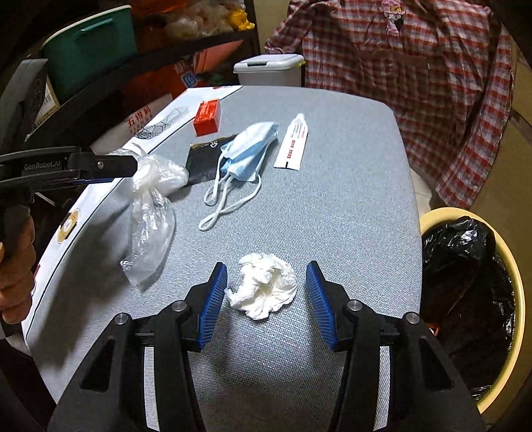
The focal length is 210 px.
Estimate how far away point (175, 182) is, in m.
0.19
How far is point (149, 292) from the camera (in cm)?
14.1
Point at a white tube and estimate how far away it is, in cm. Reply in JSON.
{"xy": [293, 142], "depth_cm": 23.8}
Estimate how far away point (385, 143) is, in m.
0.23
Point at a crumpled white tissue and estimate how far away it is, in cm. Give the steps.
Position in the image: (264, 289)
Endpoints: (240, 274), (290, 302)
Size in the image = √((290 - 240)² + (302 - 274)²) = 57 px
Physical size ≈ 3.8 cm
Depth = focal length · physical size / size in the image = 210 · 3.8 / 57 = 14.0 cm
